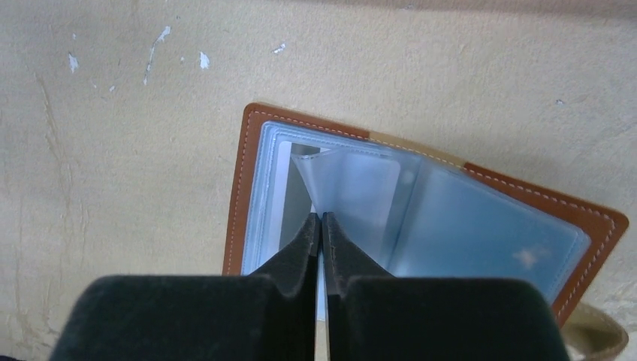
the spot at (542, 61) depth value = 0.126 m
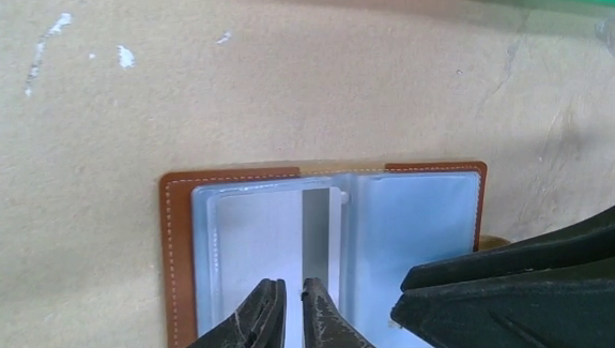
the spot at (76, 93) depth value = 0.163 m
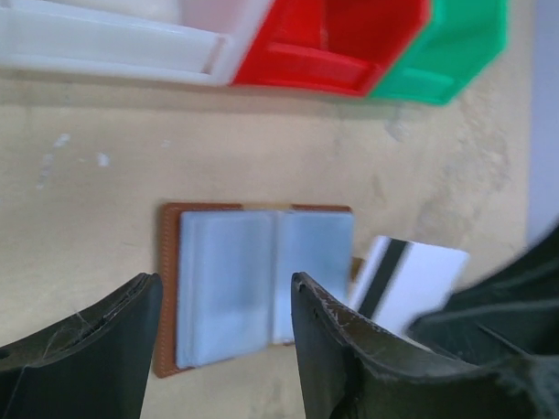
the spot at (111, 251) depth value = 0.204 m
